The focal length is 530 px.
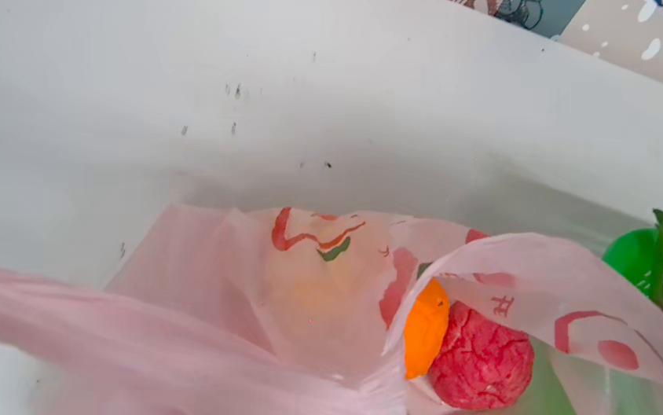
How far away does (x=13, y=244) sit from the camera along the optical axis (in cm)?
34.3

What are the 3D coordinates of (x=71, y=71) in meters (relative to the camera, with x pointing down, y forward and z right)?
(-0.102, 0.413, -0.208)

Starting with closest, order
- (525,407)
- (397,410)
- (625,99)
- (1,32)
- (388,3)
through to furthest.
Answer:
(397,410) < (525,407) < (1,32) < (388,3) < (625,99)

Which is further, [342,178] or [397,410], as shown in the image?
[342,178]

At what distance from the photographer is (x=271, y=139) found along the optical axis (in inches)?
17.62

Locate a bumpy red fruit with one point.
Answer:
[481,365]

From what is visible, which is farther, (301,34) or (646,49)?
(646,49)

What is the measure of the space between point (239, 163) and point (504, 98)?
0.30 meters

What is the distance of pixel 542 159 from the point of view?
1.784 ft

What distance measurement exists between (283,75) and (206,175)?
0.12 m

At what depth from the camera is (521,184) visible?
0.52 metres

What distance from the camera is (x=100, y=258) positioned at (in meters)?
0.36

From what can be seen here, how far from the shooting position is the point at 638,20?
0.63 m

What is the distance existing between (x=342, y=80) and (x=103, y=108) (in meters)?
0.21

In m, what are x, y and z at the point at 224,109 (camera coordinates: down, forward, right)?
(-0.078, 0.445, -0.092)

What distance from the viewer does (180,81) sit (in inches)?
17.43

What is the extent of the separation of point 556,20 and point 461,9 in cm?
12.5

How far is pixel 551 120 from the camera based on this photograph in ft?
1.89
